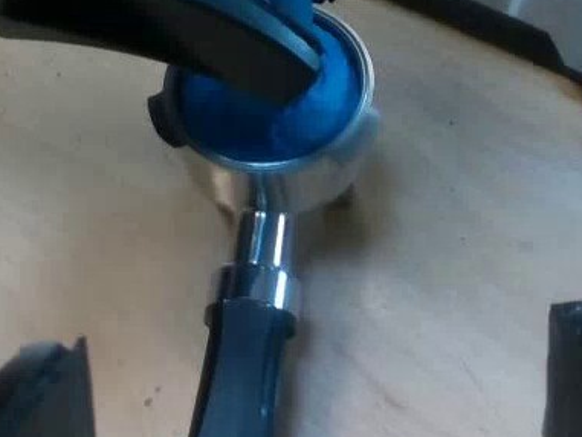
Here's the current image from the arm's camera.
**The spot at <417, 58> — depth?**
Maybe 0.349 m.

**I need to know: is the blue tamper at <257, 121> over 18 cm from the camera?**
Yes.

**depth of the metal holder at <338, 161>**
Looks like 0.252 m.

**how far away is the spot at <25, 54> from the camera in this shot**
Close to 0.360 m.

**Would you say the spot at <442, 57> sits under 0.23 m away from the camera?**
No.

